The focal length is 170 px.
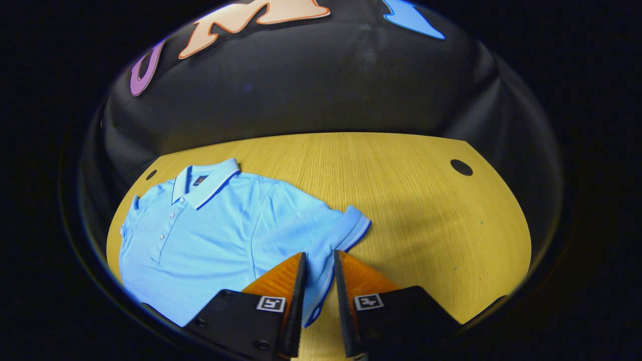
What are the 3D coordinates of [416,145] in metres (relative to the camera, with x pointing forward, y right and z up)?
(0.297, 0.206, 0.097)

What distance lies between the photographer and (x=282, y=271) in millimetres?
104

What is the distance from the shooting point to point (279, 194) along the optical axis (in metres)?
0.216

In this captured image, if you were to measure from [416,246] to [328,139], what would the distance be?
0.282 meters

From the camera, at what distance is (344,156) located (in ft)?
0.907

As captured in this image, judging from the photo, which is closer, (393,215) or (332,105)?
(393,215)

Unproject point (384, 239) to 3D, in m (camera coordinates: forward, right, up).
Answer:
(0.154, 0.067, -0.067)

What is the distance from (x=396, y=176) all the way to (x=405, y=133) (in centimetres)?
20.8

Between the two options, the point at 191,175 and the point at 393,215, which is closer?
the point at 393,215

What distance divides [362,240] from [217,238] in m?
0.179

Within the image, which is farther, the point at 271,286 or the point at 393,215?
the point at 393,215

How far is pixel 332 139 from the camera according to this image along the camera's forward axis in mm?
331

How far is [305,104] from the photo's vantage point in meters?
0.303

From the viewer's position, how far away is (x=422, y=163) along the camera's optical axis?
0.818ft

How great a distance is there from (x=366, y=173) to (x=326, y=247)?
0.143 meters

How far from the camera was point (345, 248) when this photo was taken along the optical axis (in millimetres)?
147

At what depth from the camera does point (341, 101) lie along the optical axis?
296 mm
